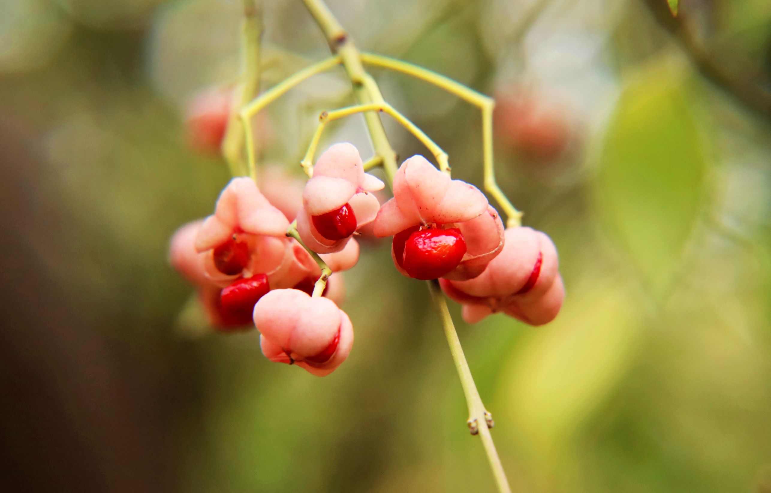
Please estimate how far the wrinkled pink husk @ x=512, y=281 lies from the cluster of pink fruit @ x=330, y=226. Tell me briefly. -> Around 24 mm.
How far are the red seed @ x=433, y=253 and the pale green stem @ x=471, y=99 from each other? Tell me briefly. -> Roughly 34 mm in a straight line.
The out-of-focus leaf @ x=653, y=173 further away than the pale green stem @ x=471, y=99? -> Yes.
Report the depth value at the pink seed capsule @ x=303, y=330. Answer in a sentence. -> It's about 83 mm away.
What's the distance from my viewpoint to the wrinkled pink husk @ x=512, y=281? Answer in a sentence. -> That's 93 mm.
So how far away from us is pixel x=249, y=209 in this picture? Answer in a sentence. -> That's 93 mm.
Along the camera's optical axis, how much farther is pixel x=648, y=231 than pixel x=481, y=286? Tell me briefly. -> 34 mm farther.
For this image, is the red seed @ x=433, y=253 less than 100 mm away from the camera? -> Yes.
